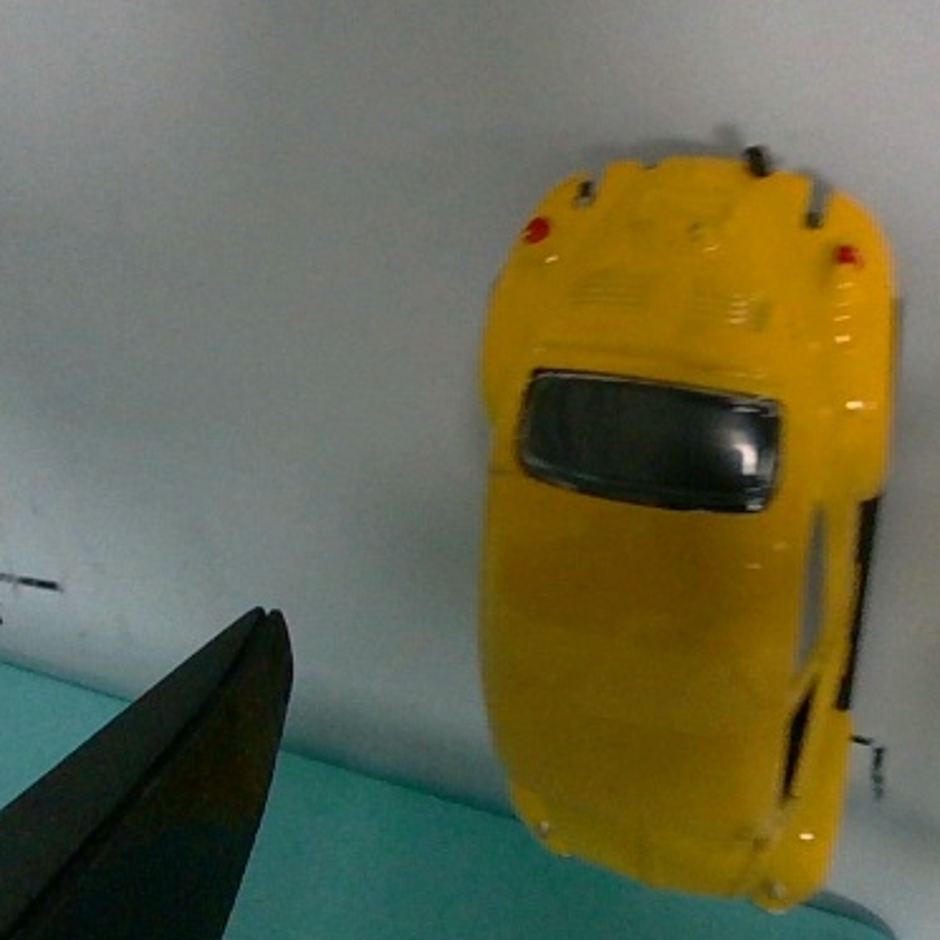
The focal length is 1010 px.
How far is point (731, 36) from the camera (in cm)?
11.0
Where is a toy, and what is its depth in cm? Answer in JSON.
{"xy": [693, 337], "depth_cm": 9.5}
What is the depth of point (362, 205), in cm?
13.8
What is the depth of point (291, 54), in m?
0.130
